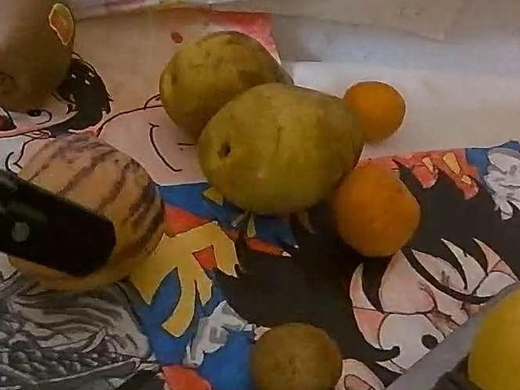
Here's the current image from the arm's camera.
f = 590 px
Question: Would a person facing the camera see the small fruit at (374,208) to the right of the striped tan melon?
Answer: No.

Question: Turned a quarter turn counterclockwise, would the small fruit at (374,208) sit above the brown kiwi-like fruit at (22,42) in the picture?
Answer: Yes.

Question: After a vertical flip (top swapped with bottom), which half of the image would the striped tan melon be in, right or left?
Answer: Left.

